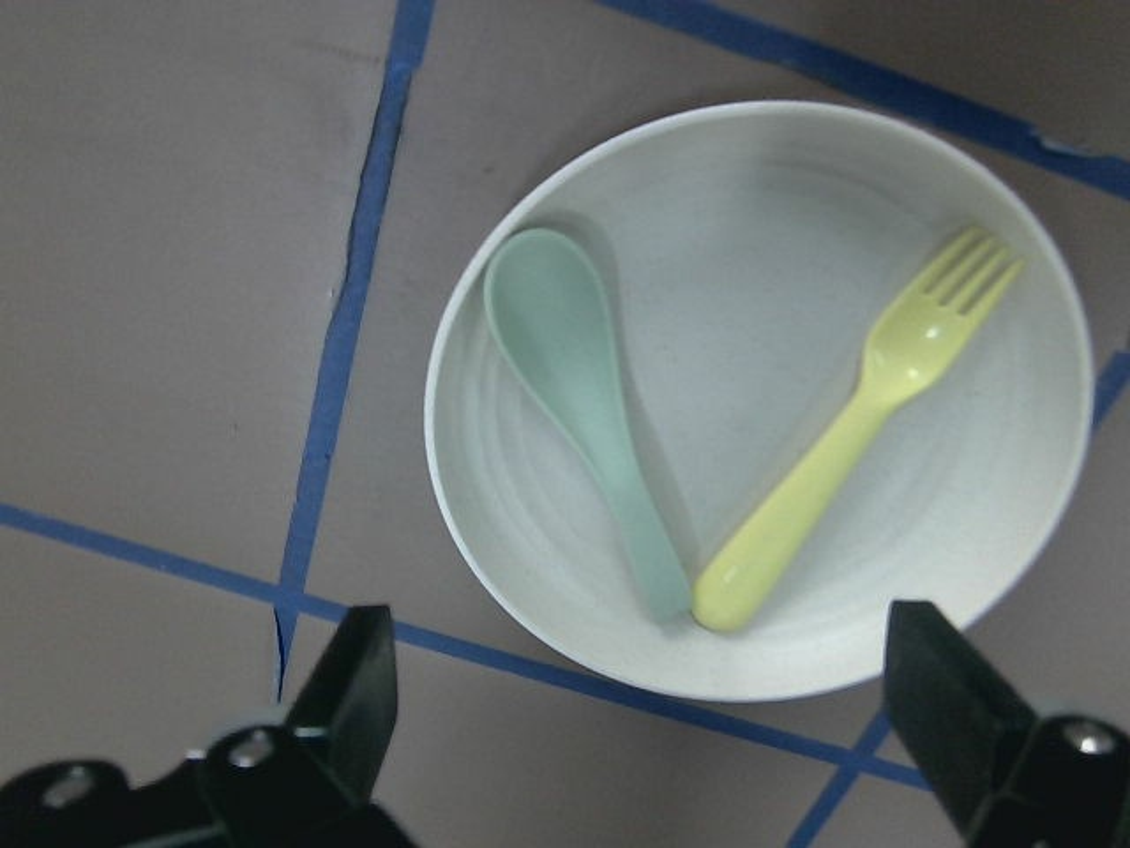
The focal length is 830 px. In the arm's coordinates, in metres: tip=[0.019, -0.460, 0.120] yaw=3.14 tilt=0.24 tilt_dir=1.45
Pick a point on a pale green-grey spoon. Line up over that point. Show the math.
Pale green-grey spoon: at (587, 410)
Going straight down, the gripper lands at: (632, 376)
Offset right in the picture ≈ -0.014 m
Offset up in the picture ≈ -0.007 m
Picture right, in the arm's axes = (cos(yaw), sin(yaw)) = (cos(3.14), sin(3.14)) = (-1.000, 0.002)
Picture up, in the arm's axes = (-sin(yaw), cos(yaw)) = (-0.002, -1.000)
Move = offset right · picture right + offset up · picture up = -0.014 · (-1.000, 0.002) + (-0.007) · (-0.002, -1.000) = (0.014, 0.007) m
Goal = tip + move = (0.019, -0.460) + (0.014, 0.007) = (0.033, -0.453) m
Distance to move = √(0.014² + 0.007²) = 0.016 m
Lined up already (within 0.02 m)? 0.016 < 0.02, so yes
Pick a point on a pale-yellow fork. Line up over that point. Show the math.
Pale-yellow fork: at (858, 444)
Going straight down, the gripper lands at: (632, 376)
Offset right in the picture ≈ 0.072 m
Offset up in the picture ≈ -0.019 m
Picture right, in the arm's axes = (cos(yaw), sin(yaw)) = (cos(3.14), sin(3.14)) = (-1.000, 0.002)
Picture up, in the arm's axes = (-sin(yaw), cos(yaw)) = (-0.002, -1.000)
Move = offset right · picture right + offset up · picture up = 0.072 · (-1.000, 0.002) + (-0.019) · (-0.002, -1.000) = (-0.072, 0.019) m
Goal = tip + move = (0.019, -0.460) + (-0.072, 0.019) = (-0.053, -0.441) m
Distance to move = √((-0.072)² + 0.019²) = 0.074 m
Lined up already (within 0.02 m)? 0.074 ≥ 0.02, so no
